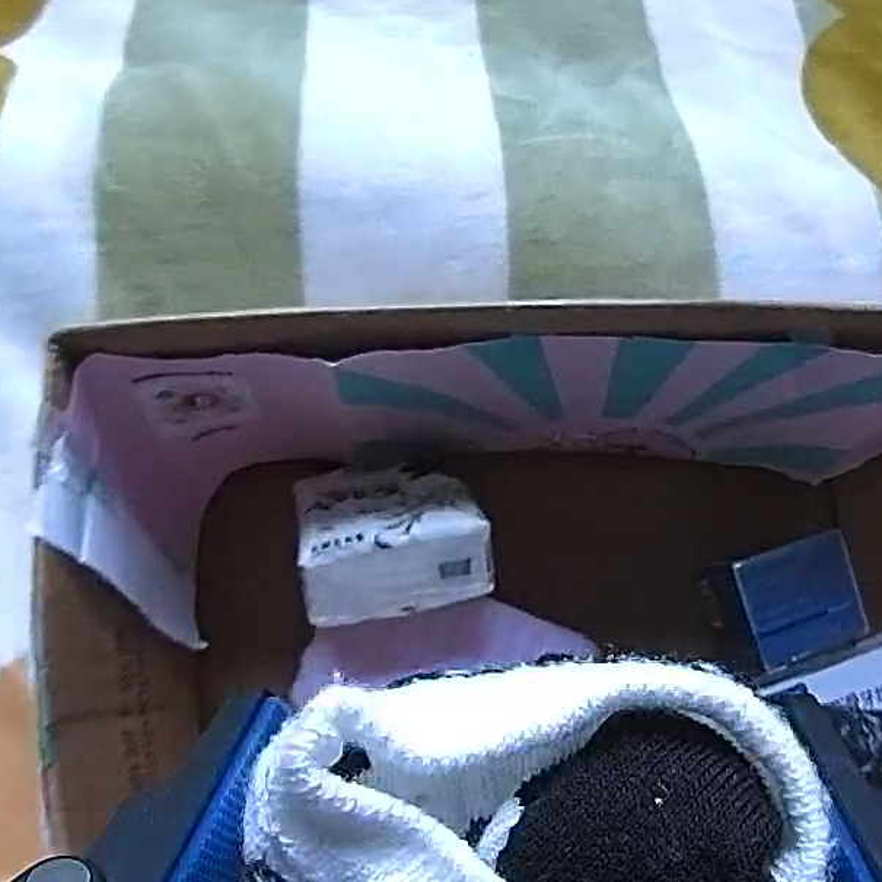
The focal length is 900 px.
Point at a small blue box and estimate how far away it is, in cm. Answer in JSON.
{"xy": [789, 604], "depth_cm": 25.6}
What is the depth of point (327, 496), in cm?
24.2
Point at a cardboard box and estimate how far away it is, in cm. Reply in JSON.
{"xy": [602, 544], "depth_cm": 28.1}
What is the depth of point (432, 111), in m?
0.296
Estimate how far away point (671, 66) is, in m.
0.337
